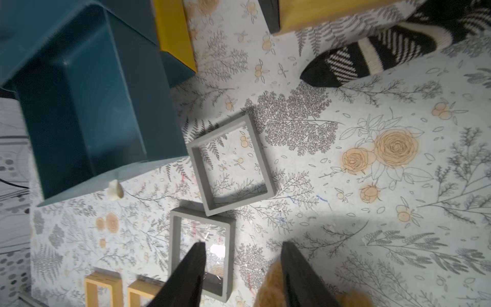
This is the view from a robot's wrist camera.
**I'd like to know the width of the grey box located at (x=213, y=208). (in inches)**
4.4in

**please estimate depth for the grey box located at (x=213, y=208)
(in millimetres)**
257mm

